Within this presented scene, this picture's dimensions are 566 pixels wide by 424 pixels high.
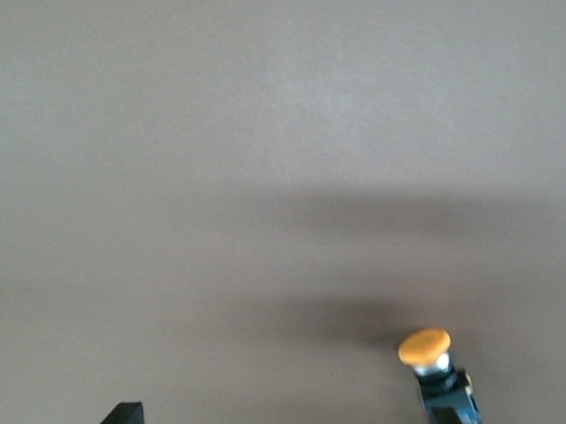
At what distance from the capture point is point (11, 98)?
0.398 m

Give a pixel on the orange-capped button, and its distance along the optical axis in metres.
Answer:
(436, 371), 0.328 metres

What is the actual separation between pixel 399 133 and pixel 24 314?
34.2 cm

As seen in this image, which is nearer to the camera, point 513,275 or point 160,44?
point 513,275

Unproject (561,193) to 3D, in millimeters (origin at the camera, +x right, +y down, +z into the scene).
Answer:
(195, -13, 324)

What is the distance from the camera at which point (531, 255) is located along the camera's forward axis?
0.334 meters

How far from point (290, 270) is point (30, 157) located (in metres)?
0.224

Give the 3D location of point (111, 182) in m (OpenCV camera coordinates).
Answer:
(-0.133, -0.022, 0.391)

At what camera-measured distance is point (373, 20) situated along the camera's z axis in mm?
336

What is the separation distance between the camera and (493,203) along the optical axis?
335 millimetres

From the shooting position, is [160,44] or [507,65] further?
[160,44]

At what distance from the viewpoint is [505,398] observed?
35.0 cm

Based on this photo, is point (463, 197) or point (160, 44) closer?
point (463, 197)

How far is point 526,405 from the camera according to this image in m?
0.347

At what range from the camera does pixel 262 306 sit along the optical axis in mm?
379

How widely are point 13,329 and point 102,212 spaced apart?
0.447 feet

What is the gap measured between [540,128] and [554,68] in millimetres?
40

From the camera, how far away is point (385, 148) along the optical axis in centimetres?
34.5
